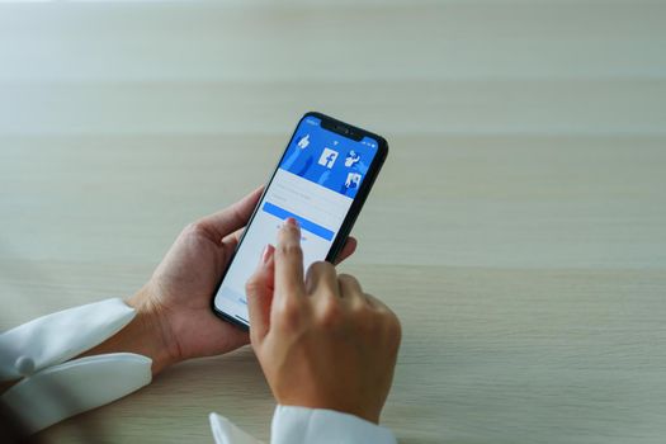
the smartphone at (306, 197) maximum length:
14.0 cm.
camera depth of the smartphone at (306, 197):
68.2 cm.
